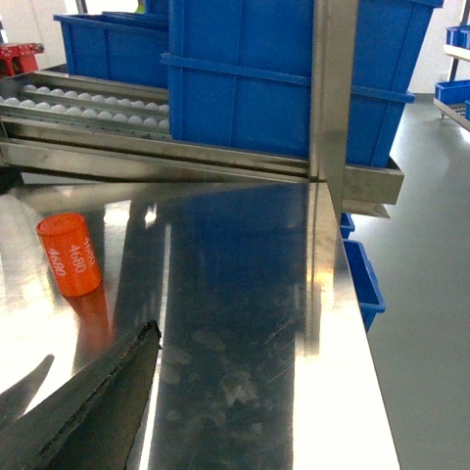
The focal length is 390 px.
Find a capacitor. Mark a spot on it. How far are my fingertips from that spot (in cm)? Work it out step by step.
Where the fingertips would meet: at (314, 332), depth ≈ 10.1 cm
Capacitor: at (70, 256), depth ≈ 41.7 cm
Ahead = object depth - fingertip depth = 41.7 - 10.1 = 31.6 cm
Right of the fingertips ≈ -23.3 cm
Down from the fingertips ≈ -1.0 cm
Total distance = √(ahead² + right² + down²) = √(31.6² + (-23.3)² + (-1.0)²) = 39.3 cm
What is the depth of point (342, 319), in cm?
41.6
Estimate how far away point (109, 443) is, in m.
0.08
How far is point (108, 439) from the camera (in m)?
0.08
